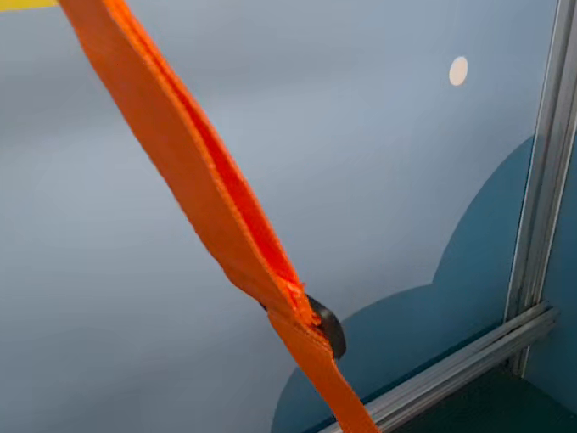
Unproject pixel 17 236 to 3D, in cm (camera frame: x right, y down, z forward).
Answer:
(-17.2, 1.9, 40.8)

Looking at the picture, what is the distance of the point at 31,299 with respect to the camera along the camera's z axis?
16.68 inches

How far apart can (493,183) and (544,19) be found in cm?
16.4

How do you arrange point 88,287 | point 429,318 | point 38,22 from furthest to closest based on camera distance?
point 429,318
point 88,287
point 38,22

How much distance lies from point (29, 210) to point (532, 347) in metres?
0.67

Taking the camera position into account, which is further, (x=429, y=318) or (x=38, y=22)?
(x=429, y=318)

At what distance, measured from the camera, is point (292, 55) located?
0.48 metres

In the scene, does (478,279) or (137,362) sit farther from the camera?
(478,279)

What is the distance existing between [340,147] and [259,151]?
8.3 centimetres

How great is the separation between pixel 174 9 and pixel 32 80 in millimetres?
98

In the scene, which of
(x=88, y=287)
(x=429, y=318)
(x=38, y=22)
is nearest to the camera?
(x=38, y=22)

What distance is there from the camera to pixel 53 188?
1.353ft

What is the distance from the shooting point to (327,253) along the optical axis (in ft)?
1.84

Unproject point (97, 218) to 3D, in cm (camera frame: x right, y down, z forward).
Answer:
(-13.0, 0.8, 43.3)

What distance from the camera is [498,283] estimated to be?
0.75 meters

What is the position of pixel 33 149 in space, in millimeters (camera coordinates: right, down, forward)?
(-153, -32, 400)

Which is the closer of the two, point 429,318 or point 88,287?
point 88,287

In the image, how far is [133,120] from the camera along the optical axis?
105 mm

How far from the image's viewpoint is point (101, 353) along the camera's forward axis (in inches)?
18.27

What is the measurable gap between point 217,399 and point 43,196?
0.23 meters

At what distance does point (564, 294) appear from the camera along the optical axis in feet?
2.38

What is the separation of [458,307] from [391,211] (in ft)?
0.66

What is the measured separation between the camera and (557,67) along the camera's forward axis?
2.148 feet
